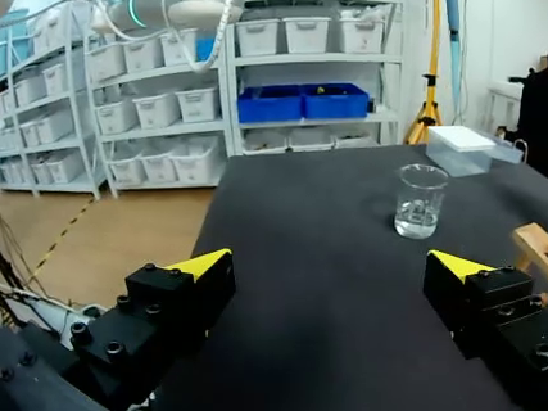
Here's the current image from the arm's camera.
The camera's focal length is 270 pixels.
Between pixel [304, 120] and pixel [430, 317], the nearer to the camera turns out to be pixel [430, 317].
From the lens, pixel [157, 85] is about 2.0 meters away.
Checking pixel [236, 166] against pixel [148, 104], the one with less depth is pixel [236, 166].
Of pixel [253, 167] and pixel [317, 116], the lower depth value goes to pixel [253, 167].
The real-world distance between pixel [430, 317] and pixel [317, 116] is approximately 1.6 meters.
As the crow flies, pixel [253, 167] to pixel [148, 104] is 1.5 meters.
